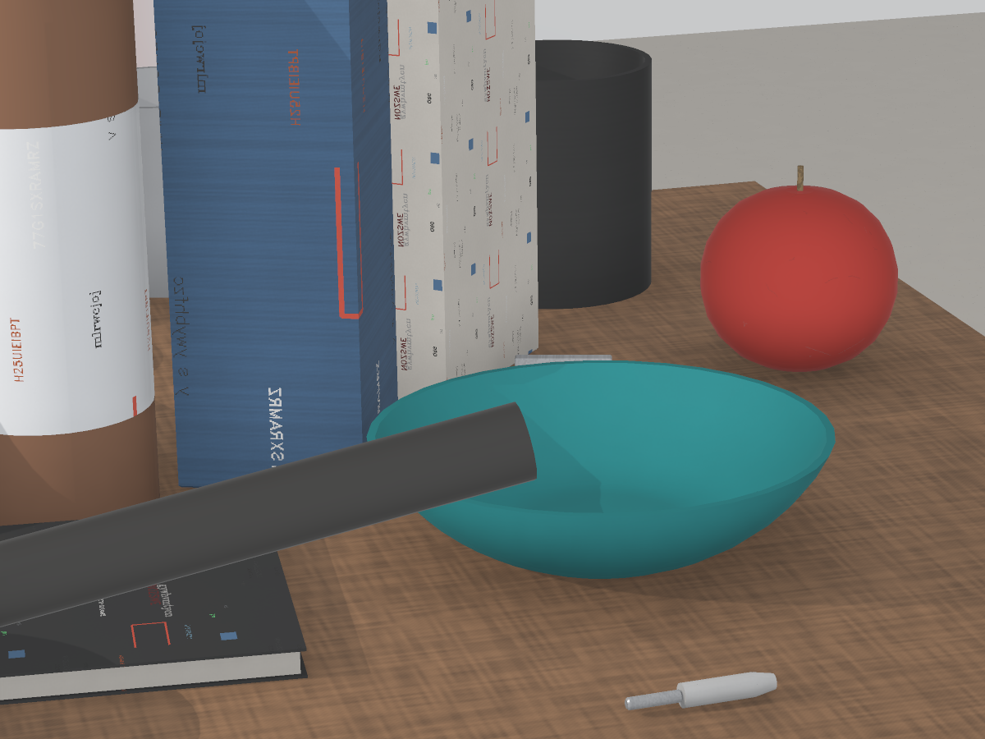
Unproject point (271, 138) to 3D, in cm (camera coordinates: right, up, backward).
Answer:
(-7.9, 8.2, -104.1)

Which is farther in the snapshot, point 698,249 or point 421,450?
point 698,249

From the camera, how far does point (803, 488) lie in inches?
38.75

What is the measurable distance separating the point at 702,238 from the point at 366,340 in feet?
1.20

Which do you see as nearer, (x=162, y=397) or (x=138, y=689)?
(x=138, y=689)

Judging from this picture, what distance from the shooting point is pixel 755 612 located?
3.172ft

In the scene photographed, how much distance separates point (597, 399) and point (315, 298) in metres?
0.12

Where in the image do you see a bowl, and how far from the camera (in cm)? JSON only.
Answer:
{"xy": [627, 463], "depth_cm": 107.8}

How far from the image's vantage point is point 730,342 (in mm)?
1196

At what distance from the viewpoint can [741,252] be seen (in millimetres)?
1176

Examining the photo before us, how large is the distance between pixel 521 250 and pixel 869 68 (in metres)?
4.49

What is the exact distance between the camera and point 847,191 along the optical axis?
4.74 metres

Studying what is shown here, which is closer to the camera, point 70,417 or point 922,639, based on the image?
point 922,639

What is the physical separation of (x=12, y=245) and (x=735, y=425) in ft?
0.88

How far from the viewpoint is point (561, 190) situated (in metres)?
1.28

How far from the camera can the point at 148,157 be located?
1293 mm

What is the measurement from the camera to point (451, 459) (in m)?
0.77

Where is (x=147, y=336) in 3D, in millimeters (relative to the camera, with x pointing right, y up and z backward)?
(-124, 12, -1048)
